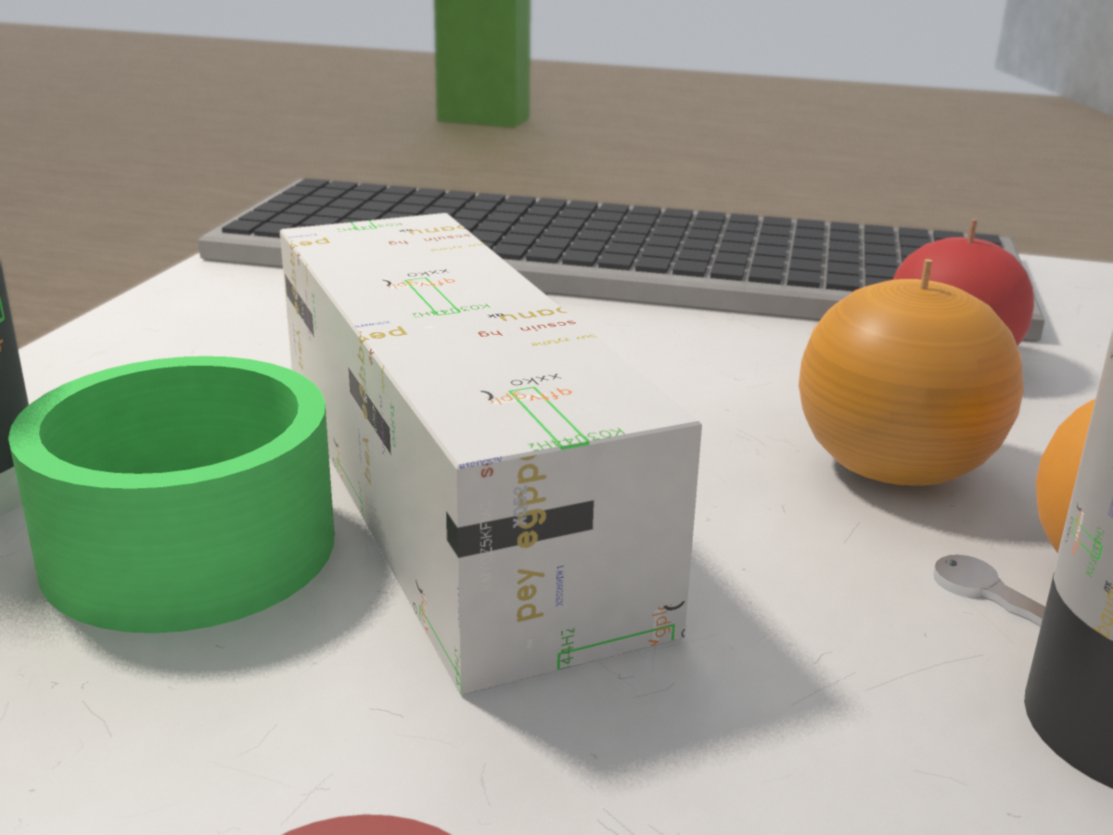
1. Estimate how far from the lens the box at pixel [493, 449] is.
295 mm
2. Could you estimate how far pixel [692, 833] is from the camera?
275 mm
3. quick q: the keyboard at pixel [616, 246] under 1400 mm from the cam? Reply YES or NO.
YES
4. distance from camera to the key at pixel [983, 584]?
366 mm
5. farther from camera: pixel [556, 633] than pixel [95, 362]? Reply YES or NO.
NO
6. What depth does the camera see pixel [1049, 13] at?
4631 mm
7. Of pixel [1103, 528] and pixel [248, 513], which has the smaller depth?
Pixel [1103, 528]
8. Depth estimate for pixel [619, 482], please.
309 mm
